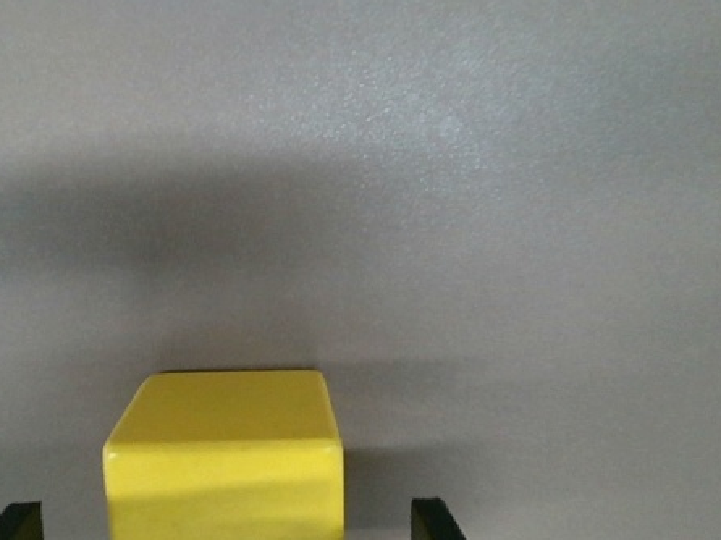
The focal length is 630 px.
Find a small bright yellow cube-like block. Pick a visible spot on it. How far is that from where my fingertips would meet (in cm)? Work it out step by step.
Where the fingertips would meet: at (227, 511), depth ~ 16.4 cm
Small bright yellow cube-like block: at (223, 463), depth ~ 12.6 cm
Forward = object depth - fingertip depth = 12.6 - 16.4 = -3.8 cm
Right of the fingertips ~ 0.2 cm
Down from the fingertips ~ -2.4 cm
Straight-line distance = sqrt(forward**2 + right**2 + down**2) = sqrt((-3.8)**2 + 0.2**2 + (-2.4)**2) = 4.5 cm
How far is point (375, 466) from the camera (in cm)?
17.2
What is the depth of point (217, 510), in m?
0.127
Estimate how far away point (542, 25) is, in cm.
15.2
